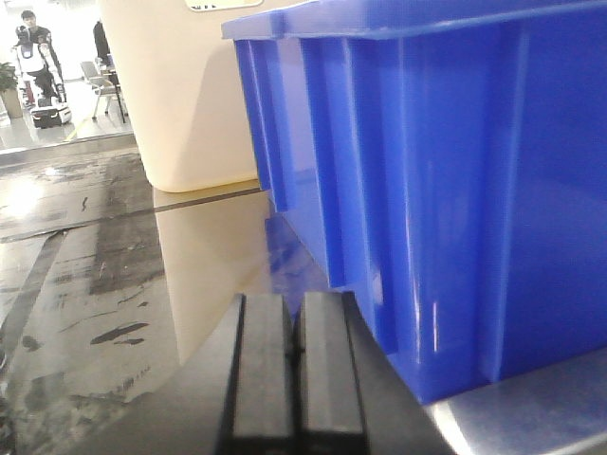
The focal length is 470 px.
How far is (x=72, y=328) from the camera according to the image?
0.996 feet

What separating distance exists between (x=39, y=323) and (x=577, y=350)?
31.4 cm

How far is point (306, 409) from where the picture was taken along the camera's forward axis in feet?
0.234

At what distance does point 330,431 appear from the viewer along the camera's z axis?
0.067 meters

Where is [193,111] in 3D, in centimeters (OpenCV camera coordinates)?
(-10.4, -10.1, 49.3)

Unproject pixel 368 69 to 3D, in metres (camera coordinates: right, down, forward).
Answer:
(0.026, -0.048, 0.163)

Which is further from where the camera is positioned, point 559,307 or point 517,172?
point 559,307

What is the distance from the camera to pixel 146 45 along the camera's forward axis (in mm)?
462

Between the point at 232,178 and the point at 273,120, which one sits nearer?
the point at 273,120

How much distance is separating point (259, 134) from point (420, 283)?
0.869ft

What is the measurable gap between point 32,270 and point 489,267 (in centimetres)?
35.8

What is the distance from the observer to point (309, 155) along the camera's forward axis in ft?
0.891

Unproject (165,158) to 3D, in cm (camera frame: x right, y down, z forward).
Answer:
(-13.9, -5.3, 51.4)

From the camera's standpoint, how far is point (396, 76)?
0.497 feet

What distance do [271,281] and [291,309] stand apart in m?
0.046

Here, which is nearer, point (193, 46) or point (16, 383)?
point (16, 383)

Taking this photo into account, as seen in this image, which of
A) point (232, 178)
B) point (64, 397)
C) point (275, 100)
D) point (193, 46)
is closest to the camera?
point (64, 397)

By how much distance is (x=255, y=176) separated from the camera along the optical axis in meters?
0.545

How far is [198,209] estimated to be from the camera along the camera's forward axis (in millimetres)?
478

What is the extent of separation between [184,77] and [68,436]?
353mm

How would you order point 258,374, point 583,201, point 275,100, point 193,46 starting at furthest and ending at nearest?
point 193,46 → point 275,100 → point 583,201 → point 258,374

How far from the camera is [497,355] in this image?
0.198 m

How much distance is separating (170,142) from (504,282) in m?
0.395
